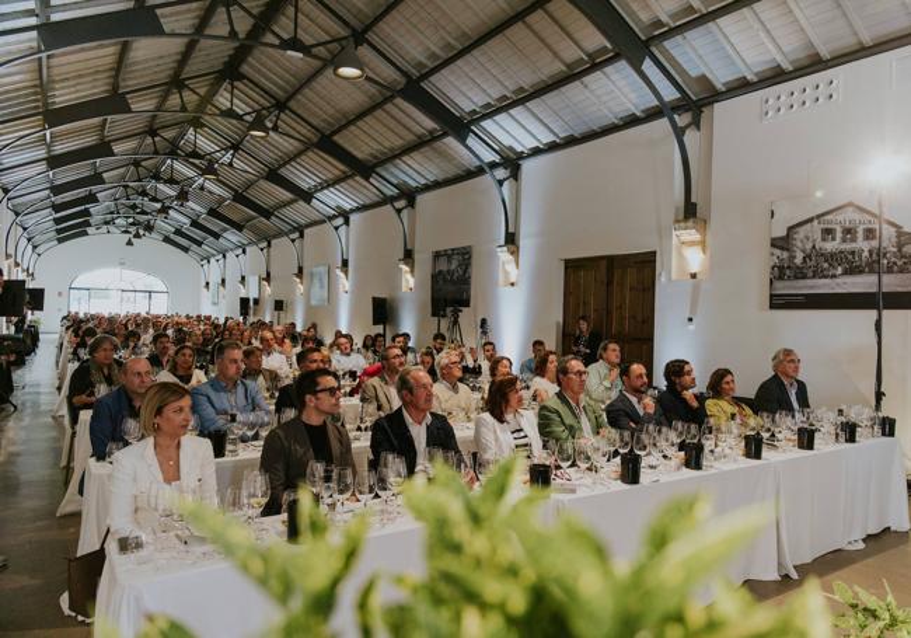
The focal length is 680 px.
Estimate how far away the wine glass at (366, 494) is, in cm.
305.7
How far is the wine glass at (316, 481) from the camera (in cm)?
283.6
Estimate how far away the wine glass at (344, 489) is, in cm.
285.9
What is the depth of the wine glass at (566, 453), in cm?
376.0
